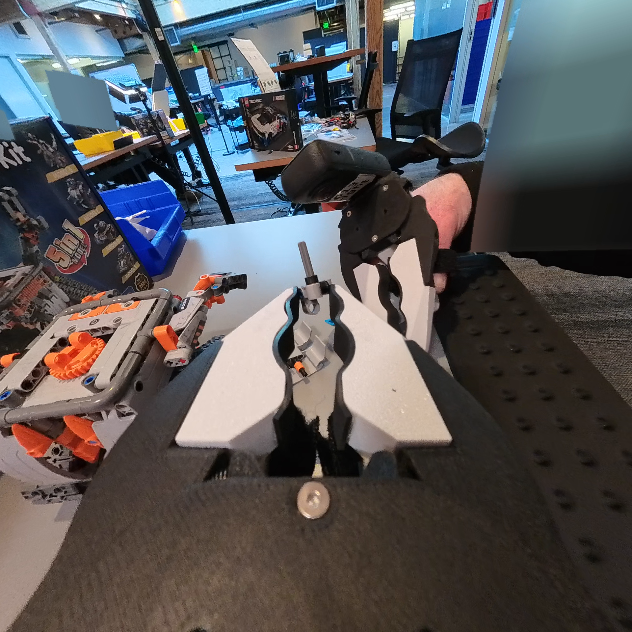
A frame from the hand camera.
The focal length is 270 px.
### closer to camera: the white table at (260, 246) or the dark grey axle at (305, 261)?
the dark grey axle

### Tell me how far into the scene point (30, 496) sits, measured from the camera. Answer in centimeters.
Approximately 18.1 cm.

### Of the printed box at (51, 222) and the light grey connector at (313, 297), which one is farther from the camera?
My answer is the printed box.

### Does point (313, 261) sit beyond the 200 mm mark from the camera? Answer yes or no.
Yes

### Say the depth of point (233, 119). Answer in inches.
Roughly 186.3 in.

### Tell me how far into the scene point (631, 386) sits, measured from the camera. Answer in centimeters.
Its depth is about 93.3 cm.

